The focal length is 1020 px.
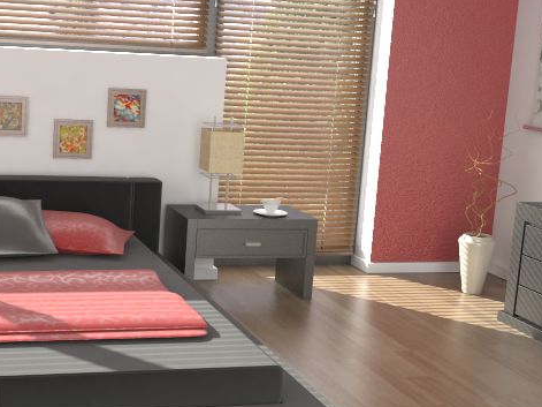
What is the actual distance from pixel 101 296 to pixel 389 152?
2693mm

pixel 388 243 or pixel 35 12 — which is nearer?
pixel 35 12

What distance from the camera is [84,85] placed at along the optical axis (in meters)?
5.17

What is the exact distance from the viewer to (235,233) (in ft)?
16.9

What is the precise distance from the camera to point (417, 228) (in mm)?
6138

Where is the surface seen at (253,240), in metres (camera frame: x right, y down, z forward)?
(-0.09, 0.19, 5.19)

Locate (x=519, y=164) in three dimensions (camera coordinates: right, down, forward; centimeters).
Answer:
(143, -23, 608)

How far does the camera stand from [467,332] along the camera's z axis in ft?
16.3

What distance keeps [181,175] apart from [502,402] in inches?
85.5

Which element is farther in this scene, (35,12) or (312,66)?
(312,66)

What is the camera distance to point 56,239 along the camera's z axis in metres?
4.53

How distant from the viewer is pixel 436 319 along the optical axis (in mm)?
5154

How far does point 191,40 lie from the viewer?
5.68m

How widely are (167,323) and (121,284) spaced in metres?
0.57

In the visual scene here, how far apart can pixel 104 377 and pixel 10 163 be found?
232 cm

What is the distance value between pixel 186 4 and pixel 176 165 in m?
0.90

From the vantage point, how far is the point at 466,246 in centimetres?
567

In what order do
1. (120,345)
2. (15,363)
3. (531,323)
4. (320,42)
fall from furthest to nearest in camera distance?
(320,42) > (531,323) > (120,345) > (15,363)

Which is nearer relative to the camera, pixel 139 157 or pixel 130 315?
pixel 130 315

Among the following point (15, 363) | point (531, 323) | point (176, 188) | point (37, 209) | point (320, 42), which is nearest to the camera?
point (15, 363)

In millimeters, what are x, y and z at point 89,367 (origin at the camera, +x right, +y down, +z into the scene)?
(-558, 502, 3096)

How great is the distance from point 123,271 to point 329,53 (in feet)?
7.58

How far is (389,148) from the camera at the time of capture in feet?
19.6
